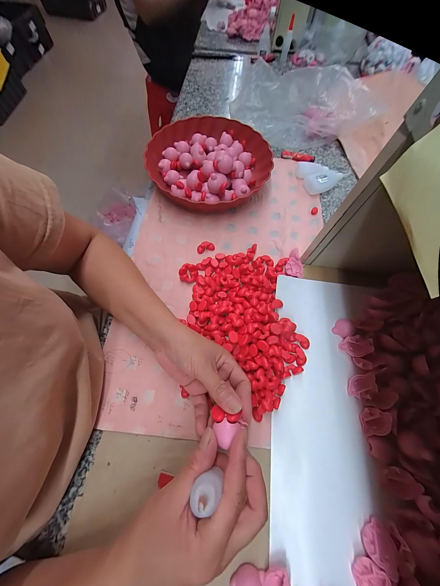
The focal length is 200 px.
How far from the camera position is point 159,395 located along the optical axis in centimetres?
27.2

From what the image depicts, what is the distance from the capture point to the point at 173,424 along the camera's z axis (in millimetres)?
259

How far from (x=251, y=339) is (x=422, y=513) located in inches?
9.84

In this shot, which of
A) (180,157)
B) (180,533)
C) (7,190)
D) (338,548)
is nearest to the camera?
(180,533)

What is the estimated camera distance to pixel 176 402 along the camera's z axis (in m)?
0.270

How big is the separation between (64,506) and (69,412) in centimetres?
11.3

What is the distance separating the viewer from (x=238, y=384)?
0.752ft

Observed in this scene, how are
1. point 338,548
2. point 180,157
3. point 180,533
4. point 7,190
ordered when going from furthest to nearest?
point 180,157, point 338,548, point 7,190, point 180,533

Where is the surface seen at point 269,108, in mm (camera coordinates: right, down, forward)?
(121, -456, 489)

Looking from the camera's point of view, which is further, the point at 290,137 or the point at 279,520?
the point at 290,137

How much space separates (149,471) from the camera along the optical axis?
0.795ft

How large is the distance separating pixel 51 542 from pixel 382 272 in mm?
550

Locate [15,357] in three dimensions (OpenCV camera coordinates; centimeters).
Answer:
(-17.1, 5.4, 16.5)

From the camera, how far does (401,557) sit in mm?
196

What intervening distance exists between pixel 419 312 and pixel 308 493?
281 mm

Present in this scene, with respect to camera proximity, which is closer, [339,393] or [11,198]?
[11,198]

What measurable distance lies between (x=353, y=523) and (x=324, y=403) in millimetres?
117

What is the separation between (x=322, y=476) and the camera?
0.240 metres

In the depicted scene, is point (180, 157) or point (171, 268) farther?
point (180, 157)

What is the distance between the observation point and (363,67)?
0.575 m

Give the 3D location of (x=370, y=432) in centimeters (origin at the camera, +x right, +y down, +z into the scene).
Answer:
(18.6, 17.3, 24.5)

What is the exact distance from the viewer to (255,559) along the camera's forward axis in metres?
0.217

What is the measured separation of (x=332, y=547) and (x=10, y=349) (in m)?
0.375
